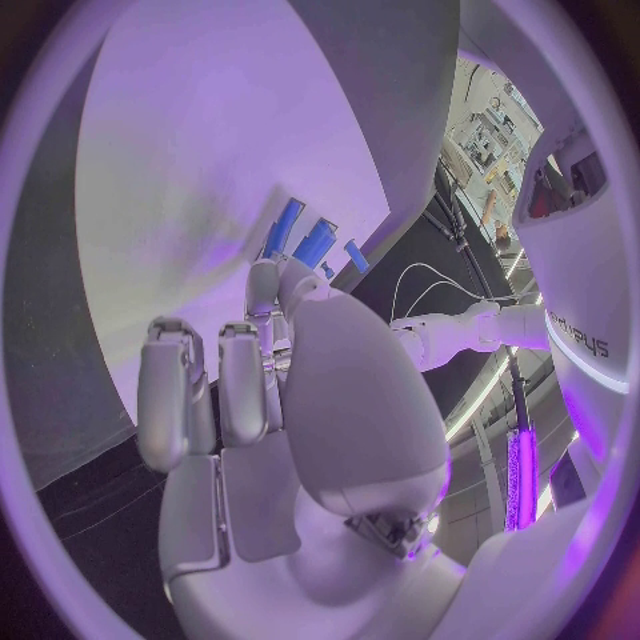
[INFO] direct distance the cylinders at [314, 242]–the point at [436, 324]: 390 mm.
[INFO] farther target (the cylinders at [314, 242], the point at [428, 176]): The point at [428, 176].
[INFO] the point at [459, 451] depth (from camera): 2002 mm.
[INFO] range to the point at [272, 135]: 78 mm.
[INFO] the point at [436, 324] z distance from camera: 386 mm.
